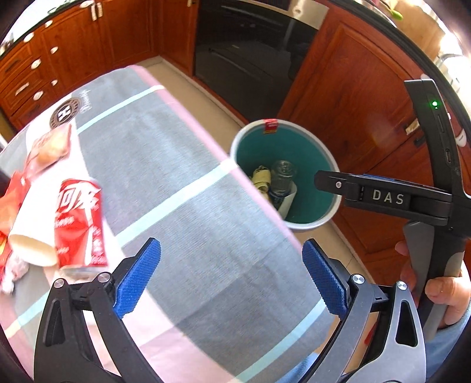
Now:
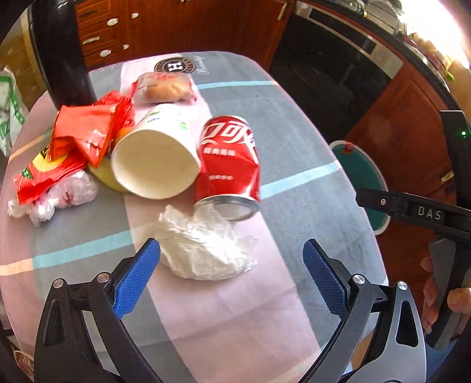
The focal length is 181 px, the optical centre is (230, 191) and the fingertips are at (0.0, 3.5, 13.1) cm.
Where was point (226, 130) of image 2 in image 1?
[64, 199]
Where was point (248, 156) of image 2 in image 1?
[82, 219]
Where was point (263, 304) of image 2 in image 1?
[150, 342]
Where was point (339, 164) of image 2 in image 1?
[234, 162]
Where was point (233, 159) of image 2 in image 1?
[70, 228]
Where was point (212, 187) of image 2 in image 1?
[59, 260]
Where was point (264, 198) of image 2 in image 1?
[126, 243]
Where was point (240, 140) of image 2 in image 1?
[74, 205]
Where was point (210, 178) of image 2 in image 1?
[58, 252]
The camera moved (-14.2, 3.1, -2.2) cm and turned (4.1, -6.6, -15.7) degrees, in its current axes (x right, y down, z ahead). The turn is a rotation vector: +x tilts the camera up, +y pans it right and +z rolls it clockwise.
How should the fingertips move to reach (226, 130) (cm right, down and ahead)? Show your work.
Match in image 1: (64, 199)
Lens distortion: too large to triangulate
Depth by eye ≈ 16.2 cm
Right of the camera = (x - centre x) · depth / focal length = (226 - 230) · 16.2 / 181 = -0.4 cm
Down from the camera = (y - centre y) · depth / focal length = (130 - 191) · 16.2 / 181 = -5.5 cm
Offset = (right, down, depth) - fingertips = (-0.4, -5.5, 16.2) - (0.0, 3.5, 13.1) = (-0.4, -9.0, 3.1) cm
Would the fingertips close on that exact spot? no
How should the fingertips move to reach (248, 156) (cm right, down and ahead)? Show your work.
Match in image 1: (82, 219)
Lens distortion: too large to triangulate
Depth by eye ≈ 16.0 cm
Right of the camera = (x - centre x) · depth / focal length = (248 - 230) · 16.0 / 181 = 1.6 cm
Down from the camera = (y - centre y) · depth / focal length = (156 - 191) · 16.0 / 181 = -3.1 cm
Offset = (right, down, depth) - fingertips = (1.6, -3.1, 16.0) - (0.0, 3.5, 13.1) = (1.6, -6.6, 2.9) cm
Would the fingertips close on that exact spot? no
